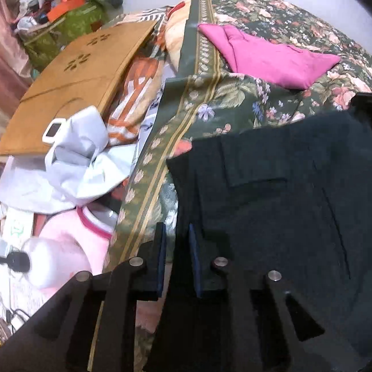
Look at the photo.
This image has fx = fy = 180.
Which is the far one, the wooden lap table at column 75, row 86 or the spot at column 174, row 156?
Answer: The wooden lap table at column 75, row 86.
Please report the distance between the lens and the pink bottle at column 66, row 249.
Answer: 18.4cm.
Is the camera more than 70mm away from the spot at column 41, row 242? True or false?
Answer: True.
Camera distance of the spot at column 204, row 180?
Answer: 13.2cm.
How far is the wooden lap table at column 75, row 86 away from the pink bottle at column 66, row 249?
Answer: 29.5cm.
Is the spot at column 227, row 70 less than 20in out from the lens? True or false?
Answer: True.
